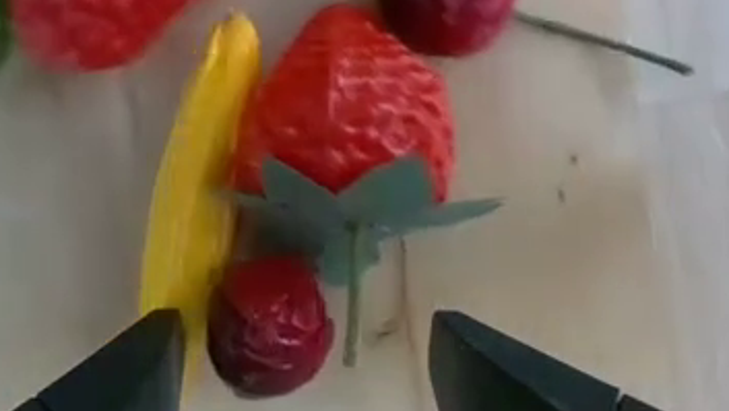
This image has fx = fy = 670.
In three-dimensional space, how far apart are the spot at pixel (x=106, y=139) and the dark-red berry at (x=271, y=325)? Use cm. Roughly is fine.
Best guess: 4 centimeters.

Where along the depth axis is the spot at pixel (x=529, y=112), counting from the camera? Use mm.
Roughly 122 millimeters.

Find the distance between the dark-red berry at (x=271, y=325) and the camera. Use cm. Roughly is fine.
Maybe 10 centimeters.

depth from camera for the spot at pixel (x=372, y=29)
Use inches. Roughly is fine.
4 inches or so.

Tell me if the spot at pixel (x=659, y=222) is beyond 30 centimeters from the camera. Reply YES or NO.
NO.

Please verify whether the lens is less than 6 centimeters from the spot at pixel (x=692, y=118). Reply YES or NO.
NO.

